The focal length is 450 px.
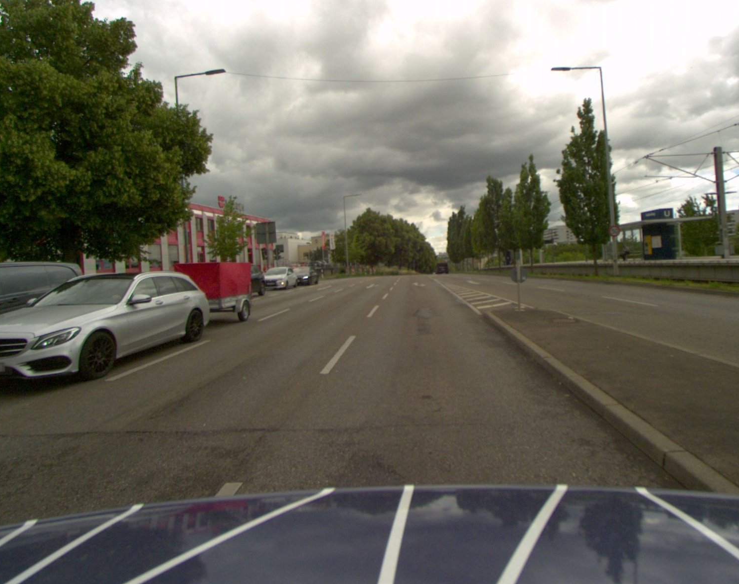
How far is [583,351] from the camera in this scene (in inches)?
267

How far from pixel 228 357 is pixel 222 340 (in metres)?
1.99

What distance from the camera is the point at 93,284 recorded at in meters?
8.63

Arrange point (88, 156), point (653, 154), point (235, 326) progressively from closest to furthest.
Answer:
point (235, 326), point (88, 156), point (653, 154)

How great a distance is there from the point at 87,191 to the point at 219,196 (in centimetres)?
3777

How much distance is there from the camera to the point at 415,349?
27.2 ft

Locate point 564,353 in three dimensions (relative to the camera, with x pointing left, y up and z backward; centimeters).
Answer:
(-301, -92, -672)

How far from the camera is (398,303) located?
16.8 metres

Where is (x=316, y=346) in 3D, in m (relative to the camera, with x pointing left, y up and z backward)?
(0.98, -1.05, -9.16)

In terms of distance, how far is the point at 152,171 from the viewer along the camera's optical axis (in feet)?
51.1

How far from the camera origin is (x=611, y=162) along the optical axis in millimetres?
24617

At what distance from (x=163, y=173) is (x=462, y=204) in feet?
208

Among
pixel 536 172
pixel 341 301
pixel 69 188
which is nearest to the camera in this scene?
pixel 69 188

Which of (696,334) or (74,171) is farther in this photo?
(74,171)

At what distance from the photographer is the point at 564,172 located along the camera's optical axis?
86.6 feet

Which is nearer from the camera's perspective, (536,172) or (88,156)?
(88,156)

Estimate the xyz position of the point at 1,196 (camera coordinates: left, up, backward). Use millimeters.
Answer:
(10679, 2847, -14173)

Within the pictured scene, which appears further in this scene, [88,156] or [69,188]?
[88,156]

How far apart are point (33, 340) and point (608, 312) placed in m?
12.2

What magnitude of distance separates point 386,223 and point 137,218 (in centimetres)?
5711

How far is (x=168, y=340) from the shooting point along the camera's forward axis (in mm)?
8830

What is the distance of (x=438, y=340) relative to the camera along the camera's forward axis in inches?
353

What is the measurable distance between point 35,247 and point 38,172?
6925 mm
